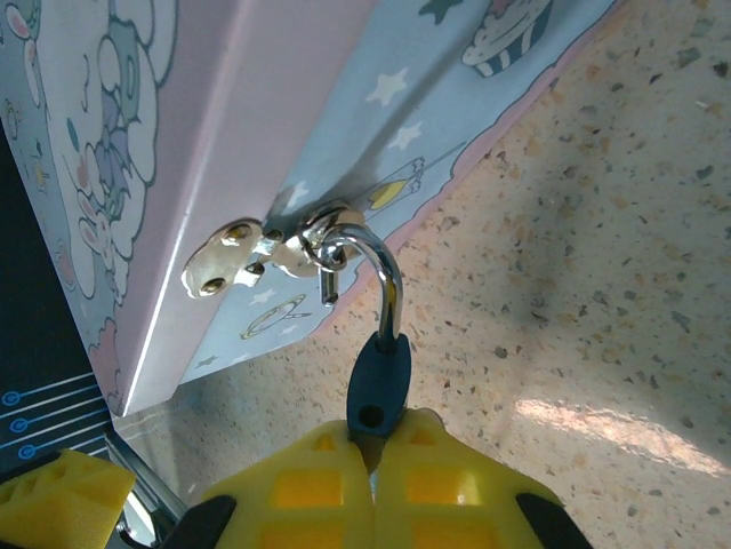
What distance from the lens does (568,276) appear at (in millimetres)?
100

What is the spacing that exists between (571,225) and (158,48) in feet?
0.275

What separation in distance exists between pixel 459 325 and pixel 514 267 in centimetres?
2.5

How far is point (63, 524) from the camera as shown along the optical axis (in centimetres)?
19.2

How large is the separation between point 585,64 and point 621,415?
0.244ft

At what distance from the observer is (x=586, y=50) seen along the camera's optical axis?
8.7 cm

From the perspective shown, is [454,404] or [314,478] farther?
[454,404]

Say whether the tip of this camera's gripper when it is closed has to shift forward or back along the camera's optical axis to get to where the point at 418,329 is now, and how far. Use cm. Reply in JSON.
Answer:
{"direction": "forward", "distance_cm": 4.4}

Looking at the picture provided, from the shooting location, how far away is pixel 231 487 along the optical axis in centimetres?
6.5

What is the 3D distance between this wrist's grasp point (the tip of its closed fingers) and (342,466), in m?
0.023

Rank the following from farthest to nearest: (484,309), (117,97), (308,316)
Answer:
(308,316) → (484,309) → (117,97)

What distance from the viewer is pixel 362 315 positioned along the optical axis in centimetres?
15.5

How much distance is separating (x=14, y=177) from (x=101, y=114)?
0.628 meters

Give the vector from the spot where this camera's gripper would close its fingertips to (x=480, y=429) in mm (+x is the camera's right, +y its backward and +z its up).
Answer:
(31, -35, -8)

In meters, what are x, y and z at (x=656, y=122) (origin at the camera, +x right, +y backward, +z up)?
(0.053, -0.082, 0.029)

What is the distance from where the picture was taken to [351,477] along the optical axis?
0.068 m

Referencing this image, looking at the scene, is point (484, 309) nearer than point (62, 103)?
No

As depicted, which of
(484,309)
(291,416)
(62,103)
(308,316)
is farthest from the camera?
(291,416)

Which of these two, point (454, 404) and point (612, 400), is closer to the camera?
point (612, 400)

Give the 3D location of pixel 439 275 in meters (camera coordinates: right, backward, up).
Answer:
(0.020, -0.127, 0.001)

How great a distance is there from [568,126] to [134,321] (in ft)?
0.323

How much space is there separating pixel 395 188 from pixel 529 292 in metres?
0.043

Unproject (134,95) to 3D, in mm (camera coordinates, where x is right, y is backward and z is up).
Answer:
(-33, -63, 26)

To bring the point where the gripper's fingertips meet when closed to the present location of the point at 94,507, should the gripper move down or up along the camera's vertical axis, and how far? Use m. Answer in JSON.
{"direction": "down", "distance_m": 0.065}

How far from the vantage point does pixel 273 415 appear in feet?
0.729

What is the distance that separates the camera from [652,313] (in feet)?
0.292

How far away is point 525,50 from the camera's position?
7.6cm
